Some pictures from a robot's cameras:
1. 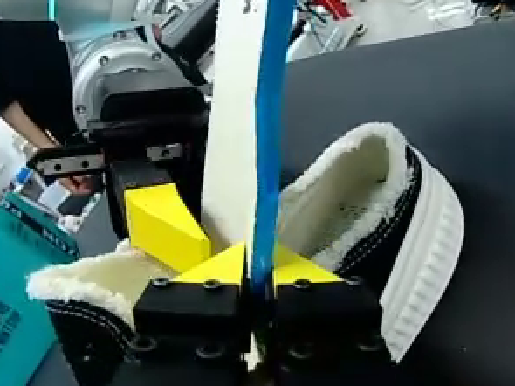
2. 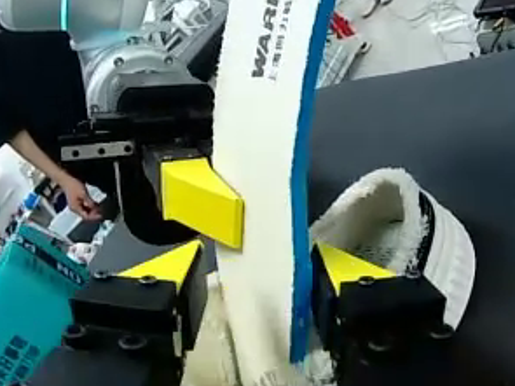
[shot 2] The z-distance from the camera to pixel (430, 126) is twenty-three centimetres.
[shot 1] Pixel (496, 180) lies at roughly fifteen centimetres from the camera.
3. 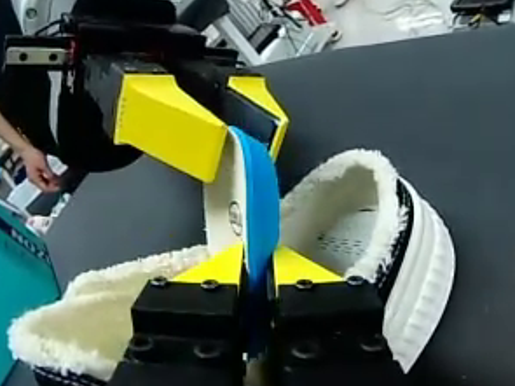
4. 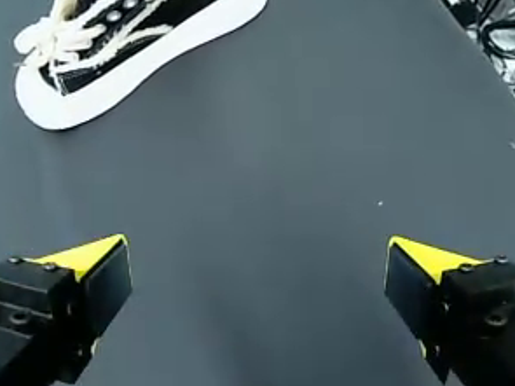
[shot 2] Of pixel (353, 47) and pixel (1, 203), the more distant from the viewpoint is pixel (1, 203).
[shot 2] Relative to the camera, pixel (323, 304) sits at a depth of ten centimetres.
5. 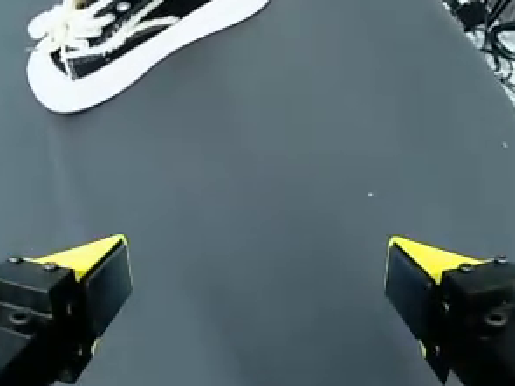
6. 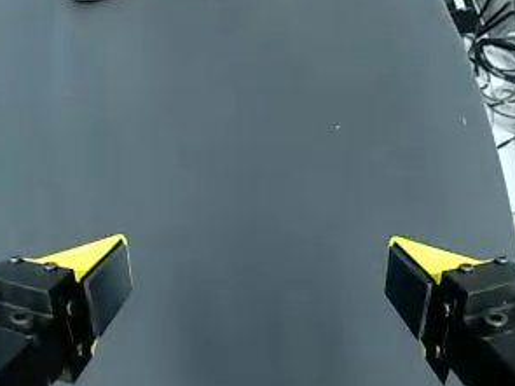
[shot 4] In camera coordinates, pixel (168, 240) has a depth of twenty-eight centimetres.
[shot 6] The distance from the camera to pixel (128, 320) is twenty-nine centimetres.
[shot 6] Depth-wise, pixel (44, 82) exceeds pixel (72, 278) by twenty-three centimetres.
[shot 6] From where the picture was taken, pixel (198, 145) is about thirty centimetres away.
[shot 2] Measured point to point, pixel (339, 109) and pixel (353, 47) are one hundred seventy-five centimetres apart.
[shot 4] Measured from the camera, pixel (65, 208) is thirty centimetres away.
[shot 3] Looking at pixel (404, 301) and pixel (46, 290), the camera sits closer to pixel (404, 301).
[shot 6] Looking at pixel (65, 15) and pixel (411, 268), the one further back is pixel (65, 15).
